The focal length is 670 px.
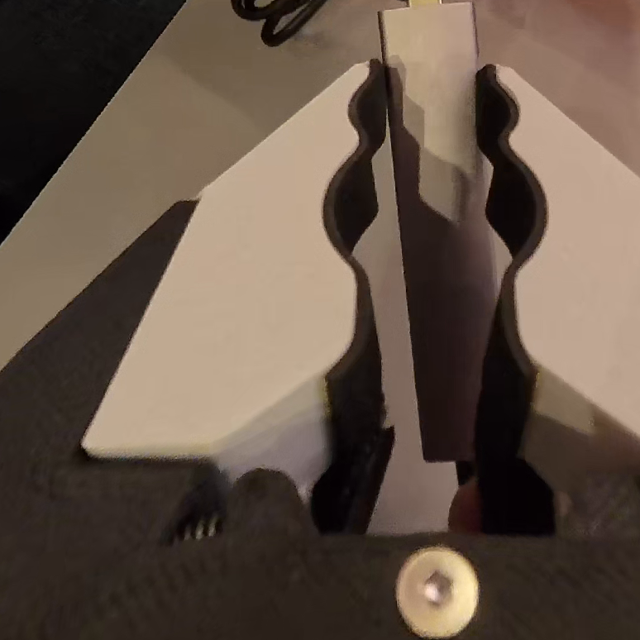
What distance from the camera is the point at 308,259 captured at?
0.086 meters

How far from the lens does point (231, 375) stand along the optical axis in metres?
0.076

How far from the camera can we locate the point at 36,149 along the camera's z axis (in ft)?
1.188

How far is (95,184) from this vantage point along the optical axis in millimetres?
267

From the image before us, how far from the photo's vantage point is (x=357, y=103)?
0.365ft
